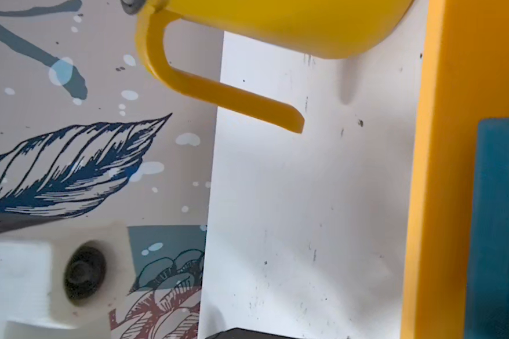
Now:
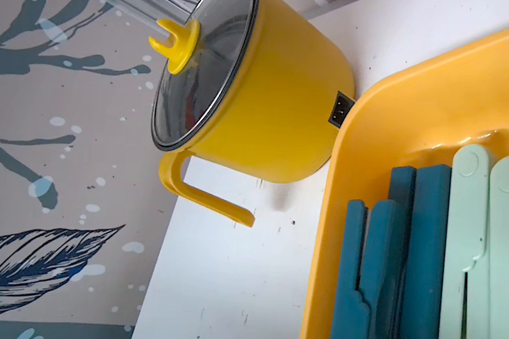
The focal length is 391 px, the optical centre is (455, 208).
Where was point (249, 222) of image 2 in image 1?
[296, 126]
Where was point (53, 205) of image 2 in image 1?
[83, 94]
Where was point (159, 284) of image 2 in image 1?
[219, 186]
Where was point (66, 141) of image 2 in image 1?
[72, 7]
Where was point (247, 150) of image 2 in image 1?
[265, 3]
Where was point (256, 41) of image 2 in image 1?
out of view
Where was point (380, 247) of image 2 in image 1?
out of view
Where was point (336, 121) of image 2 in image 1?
out of view
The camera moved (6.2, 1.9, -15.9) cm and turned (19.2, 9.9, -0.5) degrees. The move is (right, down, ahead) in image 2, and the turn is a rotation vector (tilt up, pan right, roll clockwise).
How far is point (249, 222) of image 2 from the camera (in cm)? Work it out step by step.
In image 1: (296, 126)
Lens distortion: small, but non-square pixels can throw off triangulation
Depth by eye ≈ 40.0 cm
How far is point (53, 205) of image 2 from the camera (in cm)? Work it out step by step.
In image 1: (83, 94)
Lens distortion: small, but non-square pixels can throw off triangulation
Depth by eye ≈ 54.4 cm
